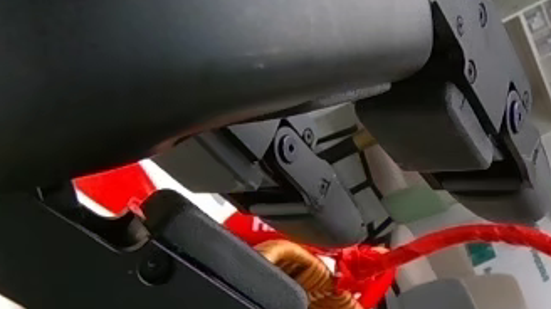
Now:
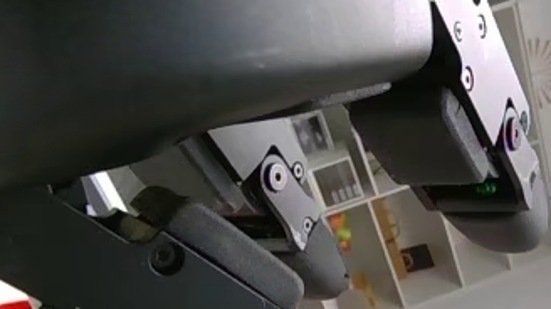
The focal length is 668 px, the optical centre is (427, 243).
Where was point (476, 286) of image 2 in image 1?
out of view
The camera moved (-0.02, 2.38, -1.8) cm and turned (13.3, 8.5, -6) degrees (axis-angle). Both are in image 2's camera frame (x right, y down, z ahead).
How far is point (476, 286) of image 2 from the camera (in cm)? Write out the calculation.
Match in image 1: out of view, so can't triangulate
Estimated depth: about 432.5 cm
